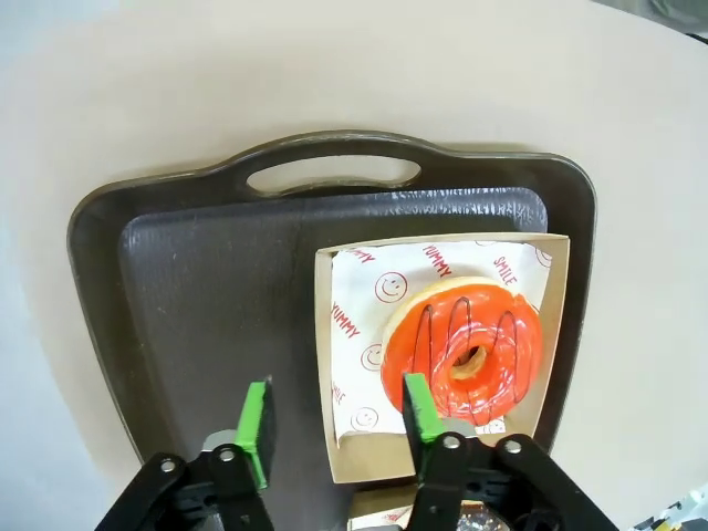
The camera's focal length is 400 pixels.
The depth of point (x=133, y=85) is 7.2 inches.
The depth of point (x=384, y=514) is 10.2 inches.
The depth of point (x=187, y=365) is 9.1 inches.
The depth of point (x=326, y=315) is 8.0 inches.
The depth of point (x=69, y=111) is 7.1 inches.
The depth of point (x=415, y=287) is 8.0 inches.
